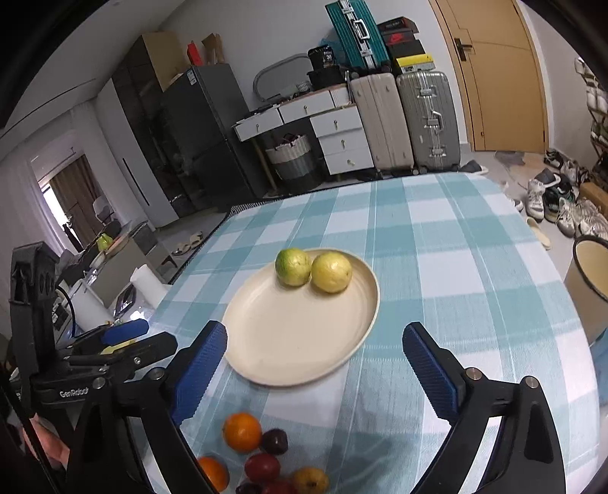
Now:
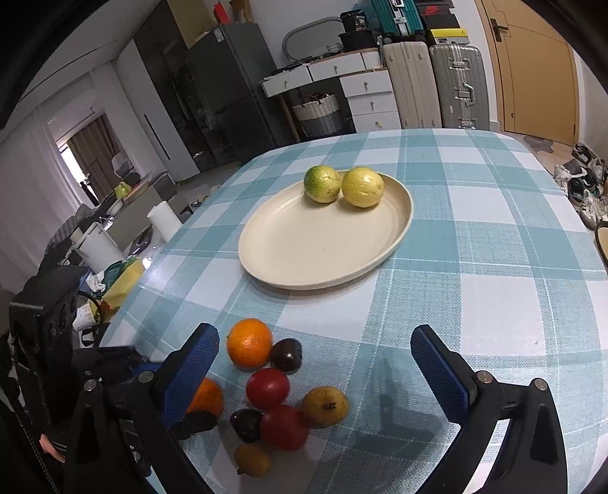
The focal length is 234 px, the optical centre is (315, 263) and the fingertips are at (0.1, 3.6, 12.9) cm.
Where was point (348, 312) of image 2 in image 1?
[323, 402]
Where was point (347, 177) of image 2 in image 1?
[315, 264]
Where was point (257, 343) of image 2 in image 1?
[248, 432]
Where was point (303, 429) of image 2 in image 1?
out of view
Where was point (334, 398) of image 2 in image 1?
[316, 478]
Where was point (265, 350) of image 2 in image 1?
[256, 438]
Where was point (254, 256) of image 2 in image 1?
[234, 345]
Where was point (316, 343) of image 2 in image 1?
[298, 431]
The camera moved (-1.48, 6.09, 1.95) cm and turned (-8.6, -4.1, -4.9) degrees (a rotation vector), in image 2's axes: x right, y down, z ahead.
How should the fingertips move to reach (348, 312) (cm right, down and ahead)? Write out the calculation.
In image 1: (323, 402)
Lens distortion: too large to triangulate
Depth by eye ≈ 19.1 cm
Right of the camera = (x - centre x) * depth / focal length = (348 - 315) * 19.1 / 234 = 2.7 cm
Down from the camera = (y - centre y) * depth / focal length = (312 - 263) * 19.1 / 234 = 4.0 cm
Offset = (right, down, depth) - fingertips = (2.7, 4.0, 19.1) - (0.1, 3.6, 12.9) = (2.6, 0.4, 6.2) cm
Would the fingertips close on that exact spot? no
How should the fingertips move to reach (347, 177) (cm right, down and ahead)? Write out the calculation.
In image 1: (315, 264)
Lens distortion: too large to triangulate
Depth by eye ≈ 25.8 cm
Right of the camera ≈ 3.7 cm
Down from the camera ≈ -10.0 cm
Offset = (right, down, depth) - fingertips = (3.7, -10.0, 25.8) - (0.1, 3.6, 12.9) = (3.6, -13.6, 12.9) cm
Would the fingertips close on that exact spot? no
